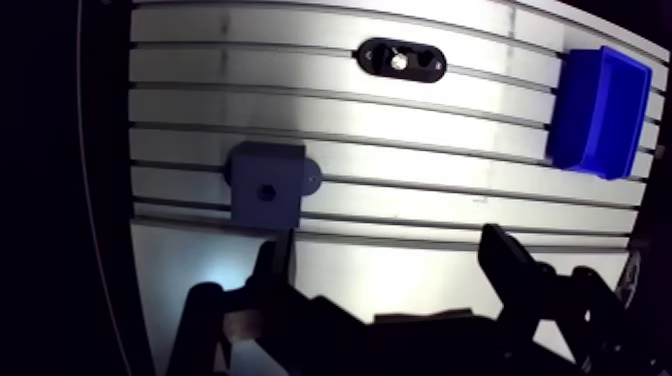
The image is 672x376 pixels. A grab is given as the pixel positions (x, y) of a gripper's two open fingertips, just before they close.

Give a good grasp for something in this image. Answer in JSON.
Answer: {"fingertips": [[229, 179], [309, 186]]}

